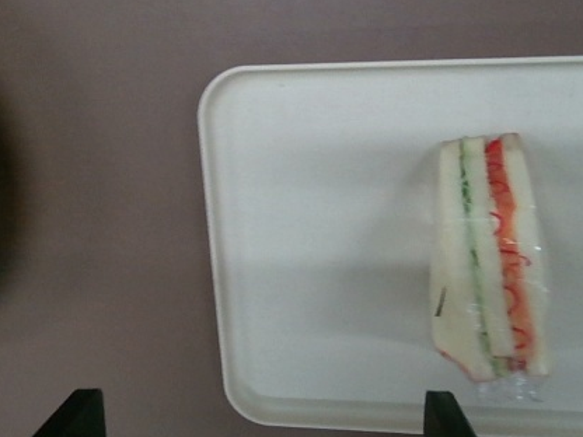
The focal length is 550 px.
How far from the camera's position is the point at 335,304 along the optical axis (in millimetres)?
386

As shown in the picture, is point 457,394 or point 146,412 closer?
point 457,394

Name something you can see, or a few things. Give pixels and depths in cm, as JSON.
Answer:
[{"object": "tray", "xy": [320, 231], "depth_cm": 37.2}]

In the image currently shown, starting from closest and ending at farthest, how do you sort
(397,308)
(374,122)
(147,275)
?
(374,122), (397,308), (147,275)

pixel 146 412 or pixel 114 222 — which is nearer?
pixel 114 222

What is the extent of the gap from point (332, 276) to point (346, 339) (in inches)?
1.98

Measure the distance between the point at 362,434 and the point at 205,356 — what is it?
0.136 metres

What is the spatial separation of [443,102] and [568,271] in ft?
0.455

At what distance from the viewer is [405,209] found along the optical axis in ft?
1.170

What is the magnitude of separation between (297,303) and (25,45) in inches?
10.02

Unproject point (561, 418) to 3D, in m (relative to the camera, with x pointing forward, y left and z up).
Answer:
(0.382, -0.194, -0.144)

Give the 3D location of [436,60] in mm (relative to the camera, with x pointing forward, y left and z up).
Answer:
(324, -87, 95)

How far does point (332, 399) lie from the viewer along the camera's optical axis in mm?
410

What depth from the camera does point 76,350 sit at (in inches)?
17.27

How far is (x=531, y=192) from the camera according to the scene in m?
0.308

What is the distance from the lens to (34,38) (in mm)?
366

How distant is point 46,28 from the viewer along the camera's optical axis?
36.2cm

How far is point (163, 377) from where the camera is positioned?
0.432 metres
